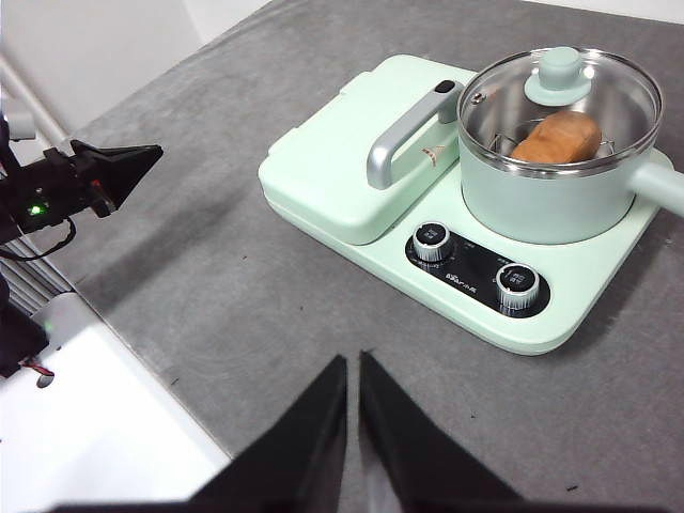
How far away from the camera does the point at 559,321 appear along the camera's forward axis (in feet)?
1.245

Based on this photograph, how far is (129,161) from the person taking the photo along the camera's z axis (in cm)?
48.8

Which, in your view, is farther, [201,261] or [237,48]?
[237,48]

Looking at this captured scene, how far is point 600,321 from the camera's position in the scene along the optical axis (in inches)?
16.95

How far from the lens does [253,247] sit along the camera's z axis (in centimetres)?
57.6

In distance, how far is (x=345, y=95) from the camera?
1.890ft

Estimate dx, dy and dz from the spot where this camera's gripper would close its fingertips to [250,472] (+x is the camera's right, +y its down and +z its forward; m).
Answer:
(-0.016, 0.003, -0.051)

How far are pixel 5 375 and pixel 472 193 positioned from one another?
52.2 centimetres

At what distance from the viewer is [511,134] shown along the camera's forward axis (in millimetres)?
448

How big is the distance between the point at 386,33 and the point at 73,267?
0.609 m

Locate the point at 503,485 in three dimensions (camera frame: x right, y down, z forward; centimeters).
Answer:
(2.2, 3.4, 7.1)

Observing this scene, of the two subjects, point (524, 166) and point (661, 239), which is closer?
point (524, 166)

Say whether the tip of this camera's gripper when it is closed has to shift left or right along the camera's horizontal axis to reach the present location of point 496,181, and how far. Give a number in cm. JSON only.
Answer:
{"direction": "right", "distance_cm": 11.8}

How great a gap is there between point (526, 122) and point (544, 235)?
10.5 centimetres

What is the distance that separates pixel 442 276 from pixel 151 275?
35.7 cm

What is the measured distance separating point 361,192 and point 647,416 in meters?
0.301

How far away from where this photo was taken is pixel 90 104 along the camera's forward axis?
146.1cm

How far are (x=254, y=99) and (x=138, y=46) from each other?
92.6 cm

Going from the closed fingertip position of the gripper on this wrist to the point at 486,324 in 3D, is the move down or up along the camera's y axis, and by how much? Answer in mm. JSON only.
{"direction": "down", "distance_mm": 27}

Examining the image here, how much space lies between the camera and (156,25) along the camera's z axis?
1.473 meters

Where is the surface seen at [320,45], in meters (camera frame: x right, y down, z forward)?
(-0.054, -0.368, 0.848)

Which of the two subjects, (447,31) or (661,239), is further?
(447,31)

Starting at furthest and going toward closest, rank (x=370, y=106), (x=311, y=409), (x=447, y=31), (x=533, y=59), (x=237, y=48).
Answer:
1. (x=237, y=48)
2. (x=447, y=31)
3. (x=370, y=106)
4. (x=533, y=59)
5. (x=311, y=409)

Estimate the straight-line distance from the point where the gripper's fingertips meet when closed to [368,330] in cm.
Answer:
35.2

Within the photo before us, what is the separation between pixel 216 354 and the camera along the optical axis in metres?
0.492

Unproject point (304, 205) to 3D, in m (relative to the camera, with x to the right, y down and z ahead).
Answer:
(-0.047, -0.050, 0.485)

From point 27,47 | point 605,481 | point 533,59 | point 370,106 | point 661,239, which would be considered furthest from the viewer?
point 27,47
